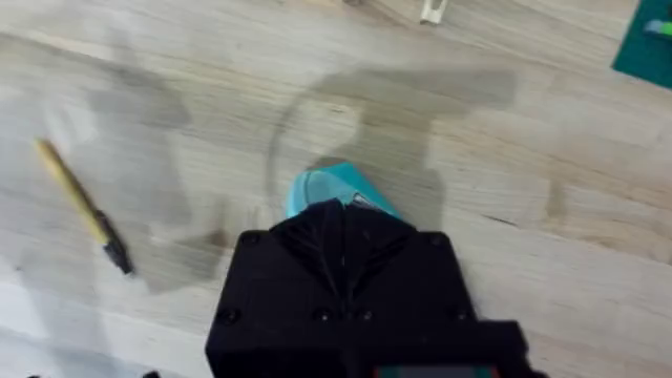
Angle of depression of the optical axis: 81°
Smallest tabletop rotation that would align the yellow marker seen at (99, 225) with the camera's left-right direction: 57°
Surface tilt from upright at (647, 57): 88°
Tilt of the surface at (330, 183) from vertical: 33°
